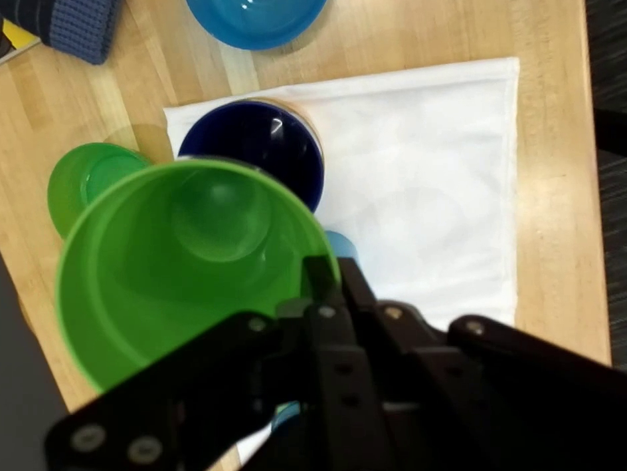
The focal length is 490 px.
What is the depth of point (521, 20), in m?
0.388
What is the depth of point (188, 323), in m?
0.232
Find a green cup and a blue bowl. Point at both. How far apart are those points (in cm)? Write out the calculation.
Green cup: at (96, 163), depth ~ 49.2 cm
Blue bowl: at (250, 24), depth ~ 42.8 cm
Offset in the image plane ~ 19.1 cm
Depth offset = 49.2 - 42.8 = 6.4 cm
Straight-line distance = sqrt(offset in the image plane**2 + depth offset**2) = sqrt(19.1**2 + 6.4**2) = 20.1 cm
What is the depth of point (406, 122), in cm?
42.7
